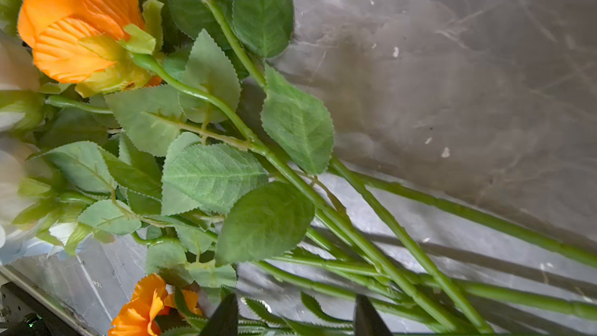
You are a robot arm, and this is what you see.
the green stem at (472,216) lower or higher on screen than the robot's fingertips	higher
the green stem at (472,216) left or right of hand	right
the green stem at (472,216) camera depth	123 millimetres
